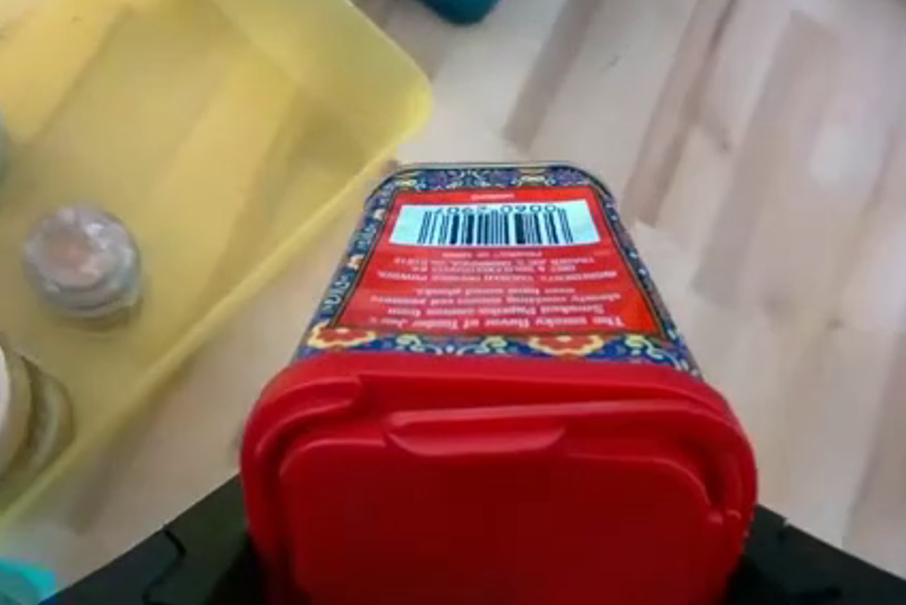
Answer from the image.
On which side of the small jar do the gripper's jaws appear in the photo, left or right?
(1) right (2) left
1

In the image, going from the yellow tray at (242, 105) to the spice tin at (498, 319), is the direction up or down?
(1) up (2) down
2

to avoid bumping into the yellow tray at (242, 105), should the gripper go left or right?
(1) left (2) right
2

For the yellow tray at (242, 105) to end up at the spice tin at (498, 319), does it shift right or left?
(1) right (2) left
1

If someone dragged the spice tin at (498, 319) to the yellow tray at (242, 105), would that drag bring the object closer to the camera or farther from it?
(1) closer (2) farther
2

